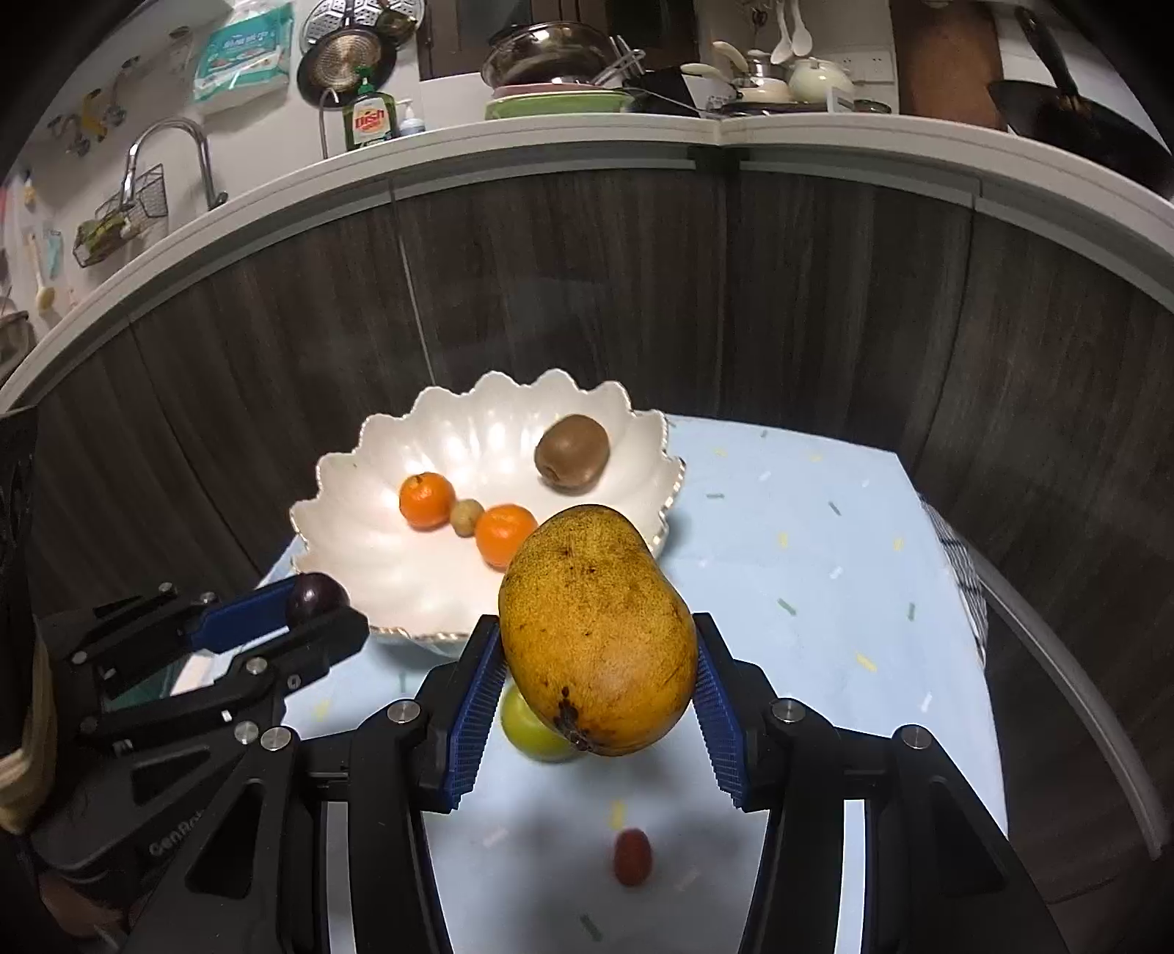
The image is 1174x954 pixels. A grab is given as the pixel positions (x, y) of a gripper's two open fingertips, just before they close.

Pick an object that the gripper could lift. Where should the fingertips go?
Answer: [[629, 806], [638, 910]]

